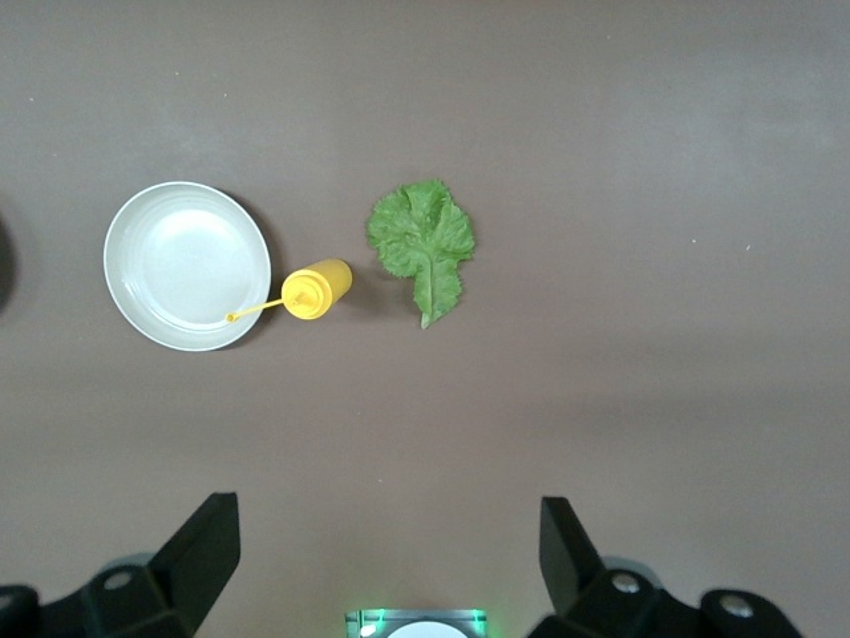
Operator: To bring the yellow squeeze bottle located at column 318, row 289 to the beige-white plate located at column 186, row 266, should the robot move it toward the left or the right side of the image?
Robot: left
Operator: If the robot picked up the beige-white plate located at column 186, row 266, which horizontal direction would it need to carry it to reach the crinkly green lettuce leaf located at column 424, row 246?
Robot: right
Operator: Would a finger opening of 4in be too small for the beige-white plate located at column 186, row 266? (Y/N)
Robot: Y
